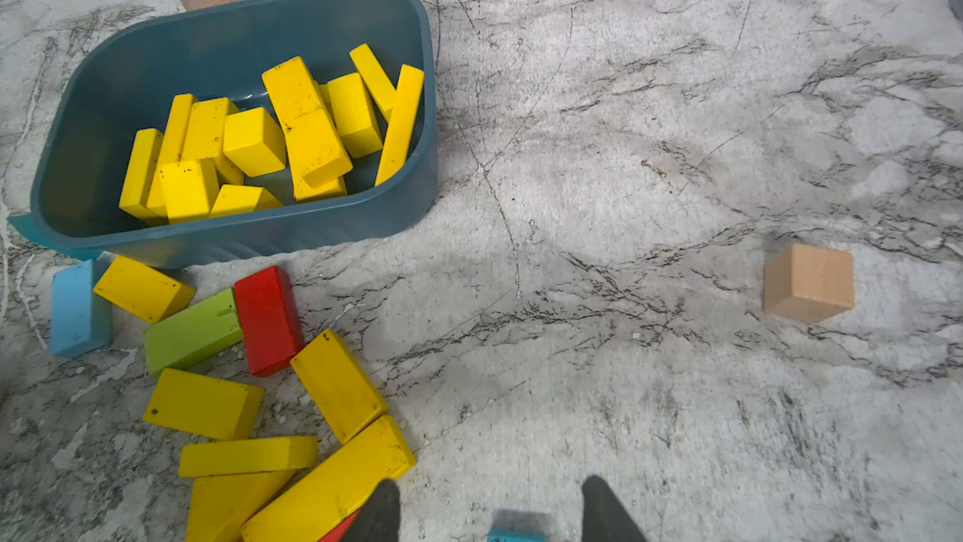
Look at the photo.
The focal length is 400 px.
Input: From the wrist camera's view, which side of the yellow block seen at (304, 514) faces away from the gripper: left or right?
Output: left
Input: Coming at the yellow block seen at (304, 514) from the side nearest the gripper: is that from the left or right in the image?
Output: right
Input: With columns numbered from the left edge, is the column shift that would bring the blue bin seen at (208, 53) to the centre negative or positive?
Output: positive
